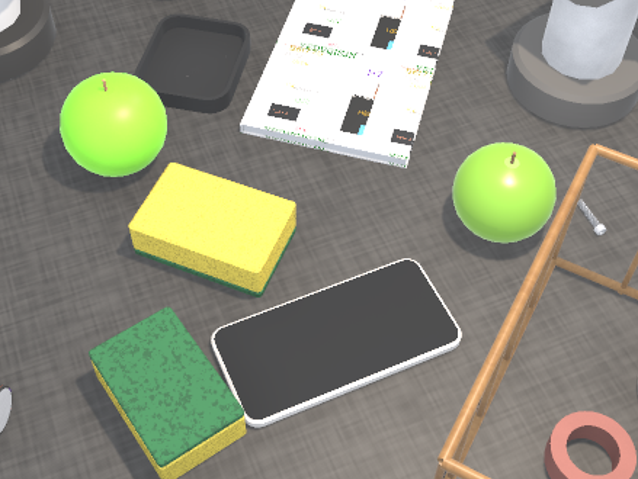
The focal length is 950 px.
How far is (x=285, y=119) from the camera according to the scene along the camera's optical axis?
2.458 feet

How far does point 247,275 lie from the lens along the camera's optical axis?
25.36 inches

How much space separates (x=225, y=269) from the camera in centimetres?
65.0

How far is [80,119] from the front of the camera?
0.67 m

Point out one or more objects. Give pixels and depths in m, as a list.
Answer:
- sponge (167,394): 0.585 m
- phone (333,341): 0.636 m

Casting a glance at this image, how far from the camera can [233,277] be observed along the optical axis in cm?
65.5

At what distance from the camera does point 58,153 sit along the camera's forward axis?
2.427 feet

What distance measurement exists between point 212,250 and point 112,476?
0.16 metres

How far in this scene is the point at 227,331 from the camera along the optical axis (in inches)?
25.15

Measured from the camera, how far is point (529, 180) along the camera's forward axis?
648 millimetres

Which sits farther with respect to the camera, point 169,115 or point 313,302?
point 169,115

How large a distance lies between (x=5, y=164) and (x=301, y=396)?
30.8 centimetres

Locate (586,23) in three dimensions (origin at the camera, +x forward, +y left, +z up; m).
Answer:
(0.703, -0.198, 0.160)

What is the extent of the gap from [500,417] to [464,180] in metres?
0.16

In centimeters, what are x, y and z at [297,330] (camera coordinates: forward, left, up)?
(64.0, 1.5, -6.1)

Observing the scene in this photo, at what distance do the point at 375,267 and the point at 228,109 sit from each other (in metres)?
0.19
